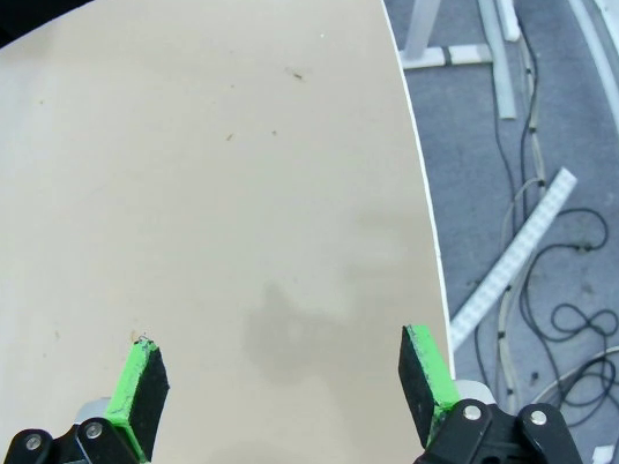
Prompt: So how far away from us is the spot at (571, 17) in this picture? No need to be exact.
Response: The camera is 111 centimetres from the spot at (571, 17).

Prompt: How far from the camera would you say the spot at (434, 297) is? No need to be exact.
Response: It's about 26 centimetres away.

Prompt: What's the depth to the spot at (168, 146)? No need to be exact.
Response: Close to 30 centimetres.

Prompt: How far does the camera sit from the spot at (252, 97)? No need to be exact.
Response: The depth is 30 centimetres.

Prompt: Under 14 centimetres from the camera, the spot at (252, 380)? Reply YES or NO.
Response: NO.

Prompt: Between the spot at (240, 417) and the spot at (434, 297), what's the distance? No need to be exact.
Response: The distance is about 15 centimetres.

